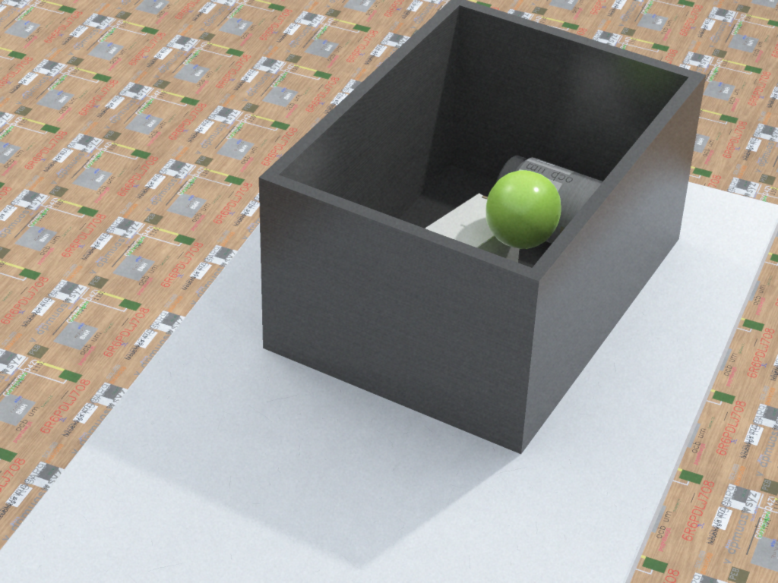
Query: In three-dimensional space, how far apart are pixel (309, 231) and pixel (491, 313)? Answer in a sentence.
Result: It comes to 0.20 metres.
Query: Next: pixel (552, 408) or pixel (765, 370), which is closer to the camera? Answer in a sentence.
Result: Pixel (552, 408) is in front.
Query: What depth would a depth sensor at the camera report for pixel (309, 231)? Tell me briefly.
Result: Roughly 1.73 metres.
Query: How far into the scene is pixel (491, 313), counting from the camera? Answer in a sentence.
Result: It's about 1.67 metres away.
Query: Check whether pixel (432, 320) lies at a greater depth than pixel (221, 49). Reply YES or NO.
Result: NO.
